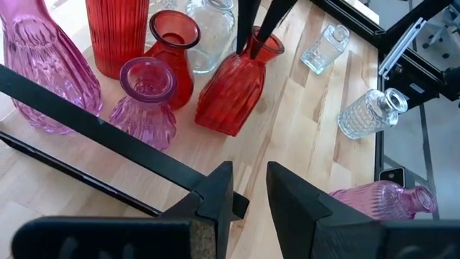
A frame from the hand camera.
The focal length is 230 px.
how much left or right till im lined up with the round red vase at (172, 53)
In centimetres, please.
Left by 6.1 centimetres
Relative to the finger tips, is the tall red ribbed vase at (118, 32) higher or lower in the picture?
Higher
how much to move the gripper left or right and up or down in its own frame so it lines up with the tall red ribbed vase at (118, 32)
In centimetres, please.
Left by 11.4 centimetres and up by 6.8 centimetres
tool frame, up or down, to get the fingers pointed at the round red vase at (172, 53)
Up
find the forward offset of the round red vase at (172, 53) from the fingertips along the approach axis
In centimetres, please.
11.4 centimetres
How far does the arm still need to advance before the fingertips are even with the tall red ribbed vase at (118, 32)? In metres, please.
0.132 metres
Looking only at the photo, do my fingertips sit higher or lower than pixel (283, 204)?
Higher
